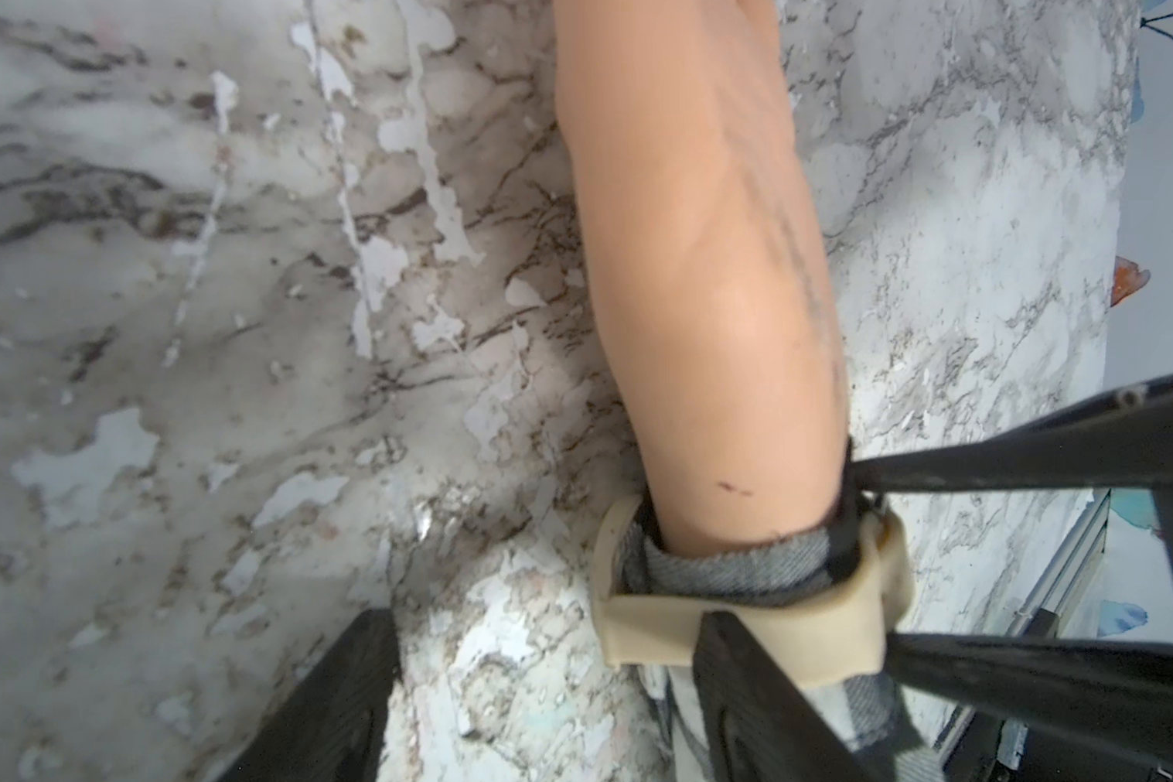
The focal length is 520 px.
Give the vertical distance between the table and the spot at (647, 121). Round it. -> 4 cm
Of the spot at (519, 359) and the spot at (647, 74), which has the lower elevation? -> the spot at (519, 359)
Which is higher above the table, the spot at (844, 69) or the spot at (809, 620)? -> the spot at (809, 620)
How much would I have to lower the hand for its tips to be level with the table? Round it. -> 2 cm
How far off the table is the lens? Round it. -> 9 cm
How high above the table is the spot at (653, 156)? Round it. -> 4 cm
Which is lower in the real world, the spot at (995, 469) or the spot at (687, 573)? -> the spot at (687, 573)
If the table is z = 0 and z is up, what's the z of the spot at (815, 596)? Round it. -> 5 cm
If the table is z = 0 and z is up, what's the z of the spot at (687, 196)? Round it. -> 4 cm
